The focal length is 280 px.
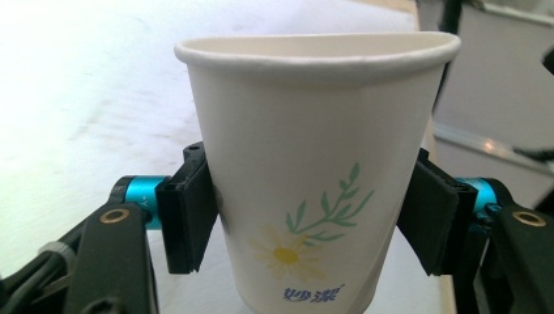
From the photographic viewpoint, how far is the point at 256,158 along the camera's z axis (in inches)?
2.48

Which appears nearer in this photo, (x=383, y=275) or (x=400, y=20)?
(x=383, y=275)

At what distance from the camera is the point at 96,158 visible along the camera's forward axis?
7.74 inches

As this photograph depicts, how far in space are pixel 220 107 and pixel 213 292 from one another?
120 mm

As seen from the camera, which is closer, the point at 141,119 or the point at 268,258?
the point at 268,258

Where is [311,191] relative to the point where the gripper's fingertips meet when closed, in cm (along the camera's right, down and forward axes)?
(-0.3, 0.1, -4.8)

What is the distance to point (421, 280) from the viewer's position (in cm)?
16.1

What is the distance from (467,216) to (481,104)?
143.5cm

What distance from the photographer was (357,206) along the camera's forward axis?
2.67 inches

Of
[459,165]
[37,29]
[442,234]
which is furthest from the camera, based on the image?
[459,165]

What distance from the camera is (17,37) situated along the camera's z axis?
286 mm

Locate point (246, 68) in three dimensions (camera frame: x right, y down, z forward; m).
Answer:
(-0.006, -0.016, 0.052)

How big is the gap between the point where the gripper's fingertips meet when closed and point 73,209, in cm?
14.8

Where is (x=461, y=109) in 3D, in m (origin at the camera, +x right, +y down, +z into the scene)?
(0.775, -0.193, 1.174)

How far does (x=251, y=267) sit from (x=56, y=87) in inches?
10.15

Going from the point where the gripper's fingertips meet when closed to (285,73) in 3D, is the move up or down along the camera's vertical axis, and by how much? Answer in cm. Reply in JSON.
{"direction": "up", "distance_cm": 2.1}

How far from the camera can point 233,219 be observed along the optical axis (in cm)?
8.1

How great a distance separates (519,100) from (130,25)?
1.570 metres

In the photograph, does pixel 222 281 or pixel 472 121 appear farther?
pixel 472 121

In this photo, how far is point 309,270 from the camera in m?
0.078

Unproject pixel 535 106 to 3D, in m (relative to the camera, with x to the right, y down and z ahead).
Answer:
(1.140, -0.215, 1.238)

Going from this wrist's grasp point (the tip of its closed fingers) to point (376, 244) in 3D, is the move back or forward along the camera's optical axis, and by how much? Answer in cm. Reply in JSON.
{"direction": "back", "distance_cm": 3.1}

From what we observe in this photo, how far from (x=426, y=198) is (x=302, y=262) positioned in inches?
1.54

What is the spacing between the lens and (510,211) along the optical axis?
0.203ft

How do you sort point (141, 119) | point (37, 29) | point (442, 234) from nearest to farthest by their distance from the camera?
point (442, 234), point (141, 119), point (37, 29)

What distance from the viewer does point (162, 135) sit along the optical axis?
0.710 feet

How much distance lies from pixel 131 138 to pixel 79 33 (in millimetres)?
182
